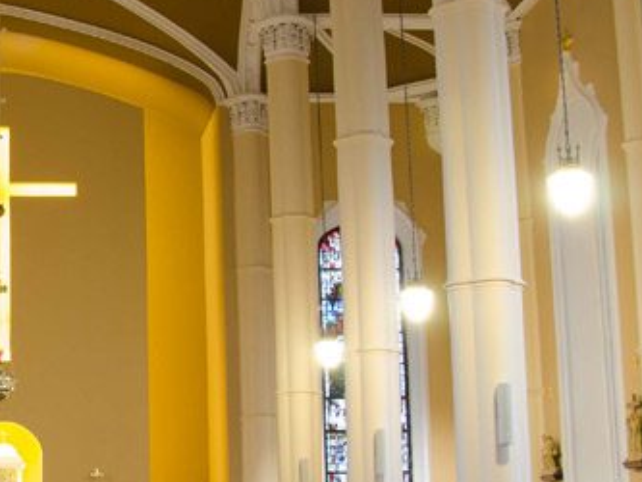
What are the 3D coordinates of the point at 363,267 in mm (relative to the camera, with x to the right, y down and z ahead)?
(406, 257, 16488)

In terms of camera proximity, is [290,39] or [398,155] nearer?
[290,39]

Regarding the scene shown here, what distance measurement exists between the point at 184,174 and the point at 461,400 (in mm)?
16281

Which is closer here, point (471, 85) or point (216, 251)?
point (471, 85)

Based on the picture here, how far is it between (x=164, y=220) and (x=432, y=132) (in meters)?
5.54

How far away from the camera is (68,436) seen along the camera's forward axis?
26794 mm

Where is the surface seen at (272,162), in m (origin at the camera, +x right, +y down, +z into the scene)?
(-0.63, -1.01, 21.46)

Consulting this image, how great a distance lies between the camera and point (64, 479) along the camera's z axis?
26.6m

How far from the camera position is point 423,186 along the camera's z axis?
25436 mm

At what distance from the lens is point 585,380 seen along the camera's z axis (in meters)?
19.9

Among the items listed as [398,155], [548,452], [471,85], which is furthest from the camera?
[398,155]

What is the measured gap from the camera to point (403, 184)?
25.5m

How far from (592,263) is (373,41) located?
4672mm

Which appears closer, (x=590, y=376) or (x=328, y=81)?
(x=590, y=376)

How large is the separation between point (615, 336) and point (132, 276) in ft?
35.6

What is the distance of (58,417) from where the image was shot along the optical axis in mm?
26879

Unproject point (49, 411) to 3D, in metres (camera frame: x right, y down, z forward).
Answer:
(-4.46, 2.83, 26.85)

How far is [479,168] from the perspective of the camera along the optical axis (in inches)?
519

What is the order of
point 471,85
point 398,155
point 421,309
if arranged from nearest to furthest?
1. point 471,85
2. point 421,309
3. point 398,155

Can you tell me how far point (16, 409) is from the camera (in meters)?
26.8

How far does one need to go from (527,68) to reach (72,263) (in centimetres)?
947

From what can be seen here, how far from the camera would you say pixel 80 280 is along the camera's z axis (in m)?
27.6

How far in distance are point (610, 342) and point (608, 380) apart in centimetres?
45
